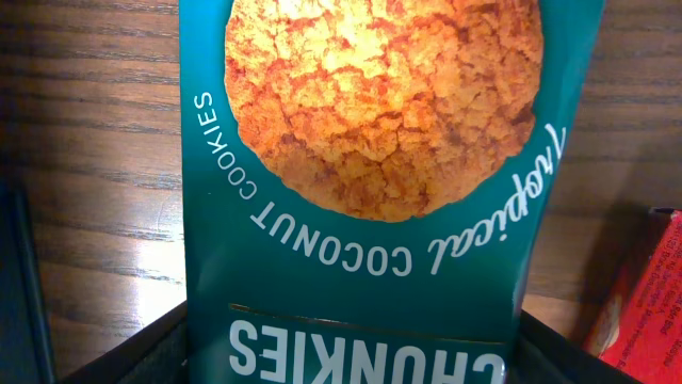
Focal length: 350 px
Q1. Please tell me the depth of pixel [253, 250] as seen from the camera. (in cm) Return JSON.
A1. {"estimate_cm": 6.3}

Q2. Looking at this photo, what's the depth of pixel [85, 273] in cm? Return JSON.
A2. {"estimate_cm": 11.7}

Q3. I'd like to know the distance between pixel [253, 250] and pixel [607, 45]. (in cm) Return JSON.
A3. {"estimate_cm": 11.4}

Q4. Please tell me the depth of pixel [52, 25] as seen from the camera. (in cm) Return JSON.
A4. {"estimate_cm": 10.2}

